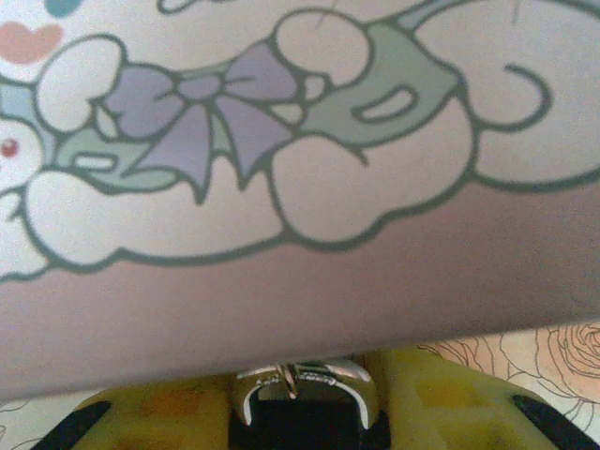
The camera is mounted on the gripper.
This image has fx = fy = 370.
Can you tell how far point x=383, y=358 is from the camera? Approximately 7.9 cm
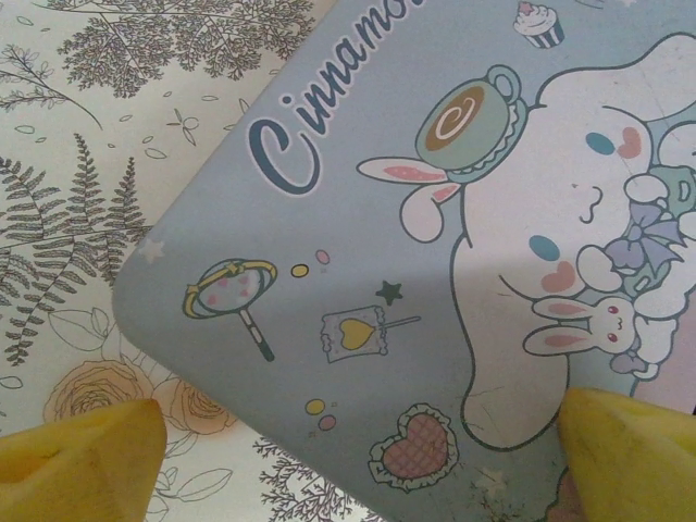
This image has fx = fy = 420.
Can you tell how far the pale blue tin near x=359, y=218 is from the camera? Approximately 10.3 cm
